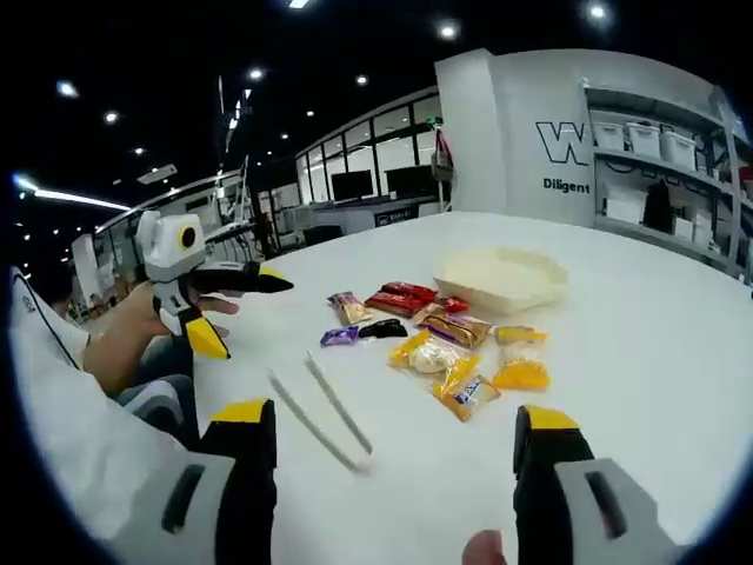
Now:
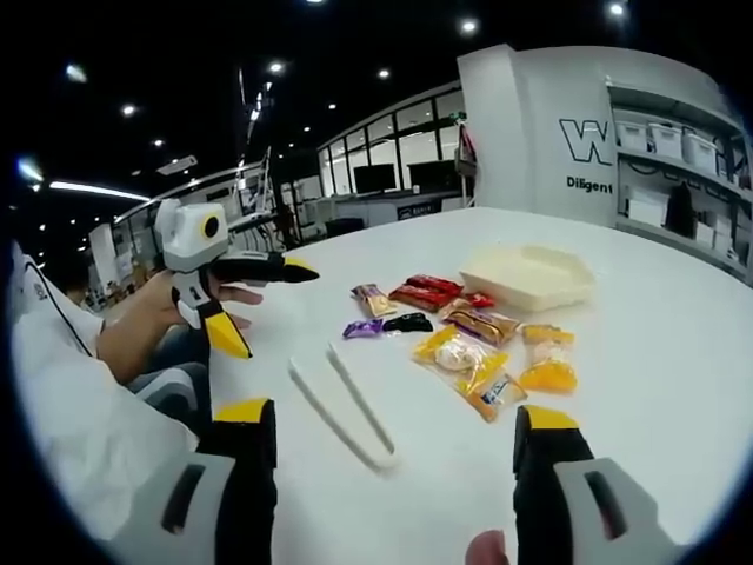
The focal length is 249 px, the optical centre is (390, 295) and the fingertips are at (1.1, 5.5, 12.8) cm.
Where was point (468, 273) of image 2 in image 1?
[442, 279]
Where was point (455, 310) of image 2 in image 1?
[429, 314]
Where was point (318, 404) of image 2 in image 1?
[298, 409]
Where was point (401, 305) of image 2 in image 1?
[376, 312]
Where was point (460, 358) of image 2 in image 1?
[433, 361]
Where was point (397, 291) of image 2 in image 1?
[372, 298]
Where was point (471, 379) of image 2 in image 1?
[445, 381]
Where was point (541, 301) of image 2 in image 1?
[514, 303]
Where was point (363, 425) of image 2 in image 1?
[341, 428]
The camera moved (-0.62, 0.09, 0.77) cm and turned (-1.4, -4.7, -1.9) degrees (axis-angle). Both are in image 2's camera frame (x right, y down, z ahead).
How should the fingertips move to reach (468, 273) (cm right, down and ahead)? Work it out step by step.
Match in image 1: (442, 279)
Lens distortion: small
Corrected for the turn = (442, 279) rotated by (1.4, 4.7, 1.9) degrees = (464, 275)
Shift in x = 464 - 468 = -4 px, too small to triangulate
Depth: about 30.1 cm
Right of the camera: about 9.9 cm
Down from the camera: about -2.8 cm
From the fingertips = (right, down, depth) - fingertips = (9.9, -2.8, 30.1) - (1.1, 5.5, 12.8) = (8.8, -8.3, 17.3) cm
Between the fingers? no
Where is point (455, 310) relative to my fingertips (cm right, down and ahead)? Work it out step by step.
Match in image 1: (429, 314)
Lens distortion: small
Corrected for the turn = (429, 314) rotated by (1.4, 4.7, 1.9) degrees = (450, 310)
Shift in x = 450 - 455 = -5 px, too small to triangulate
Depth: about 27.0 cm
Right of the camera: about 7.3 cm
Down from the camera: about 1.6 cm
From the fingertips = (right, down, depth) - fingertips = (7.3, 1.6, 27.0) - (1.1, 5.5, 12.8) = (6.2, -3.9, 14.2) cm
Between the fingers? no
